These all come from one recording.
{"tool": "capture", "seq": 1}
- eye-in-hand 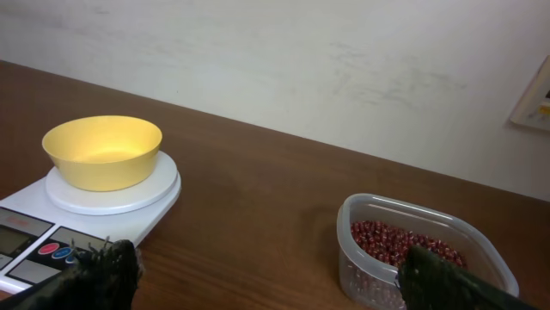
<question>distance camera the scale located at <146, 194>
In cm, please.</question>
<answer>32.0 cm</answer>
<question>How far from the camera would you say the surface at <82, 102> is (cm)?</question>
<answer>59.7 cm</answer>
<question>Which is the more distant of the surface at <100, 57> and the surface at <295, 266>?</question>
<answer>the surface at <100, 57></answer>
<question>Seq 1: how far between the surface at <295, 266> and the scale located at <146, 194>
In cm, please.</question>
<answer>18.8 cm</answer>
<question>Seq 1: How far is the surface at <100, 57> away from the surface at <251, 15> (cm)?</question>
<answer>39.2 cm</answer>
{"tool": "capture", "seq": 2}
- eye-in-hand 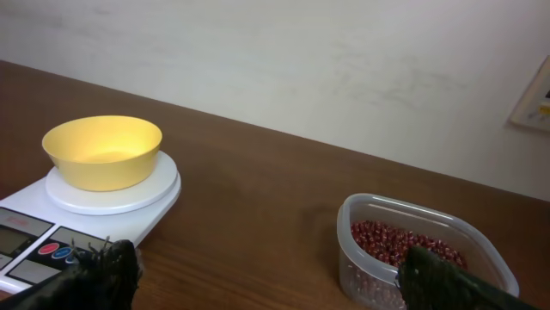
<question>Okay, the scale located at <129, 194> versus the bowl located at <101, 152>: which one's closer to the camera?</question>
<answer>the scale</answer>
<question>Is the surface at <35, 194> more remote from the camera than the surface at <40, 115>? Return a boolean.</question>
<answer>false</answer>
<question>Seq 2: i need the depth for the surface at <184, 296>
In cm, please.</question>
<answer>26.0 cm</answer>
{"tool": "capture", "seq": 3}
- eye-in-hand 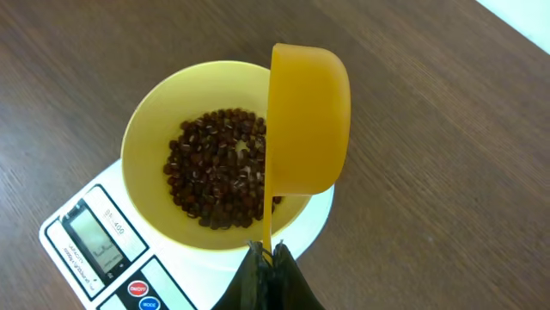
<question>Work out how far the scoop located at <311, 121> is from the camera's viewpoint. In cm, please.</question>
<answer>10.0 cm</answer>
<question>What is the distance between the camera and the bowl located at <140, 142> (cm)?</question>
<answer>17.7 cm</answer>
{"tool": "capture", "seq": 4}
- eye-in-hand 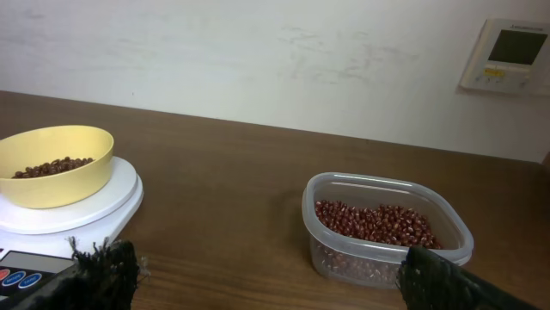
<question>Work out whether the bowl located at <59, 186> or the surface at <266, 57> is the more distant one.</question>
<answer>the surface at <266, 57></answer>
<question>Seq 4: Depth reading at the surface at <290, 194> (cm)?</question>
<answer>41.9 cm</answer>
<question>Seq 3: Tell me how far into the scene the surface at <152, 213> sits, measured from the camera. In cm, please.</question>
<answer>16.1 cm</answer>
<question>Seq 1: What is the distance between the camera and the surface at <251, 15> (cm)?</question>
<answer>55.2 cm</answer>
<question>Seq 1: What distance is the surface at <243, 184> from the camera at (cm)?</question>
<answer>43.4 cm</answer>
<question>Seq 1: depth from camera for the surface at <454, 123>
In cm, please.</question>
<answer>55.4 cm</answer>
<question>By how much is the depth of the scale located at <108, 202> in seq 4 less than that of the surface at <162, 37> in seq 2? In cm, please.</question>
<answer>30.5 cm</answer>
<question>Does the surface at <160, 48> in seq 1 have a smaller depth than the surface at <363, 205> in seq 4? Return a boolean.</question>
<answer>false</answer>
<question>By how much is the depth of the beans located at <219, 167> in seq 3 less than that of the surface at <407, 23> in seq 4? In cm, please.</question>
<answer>31.9 cm</answer>
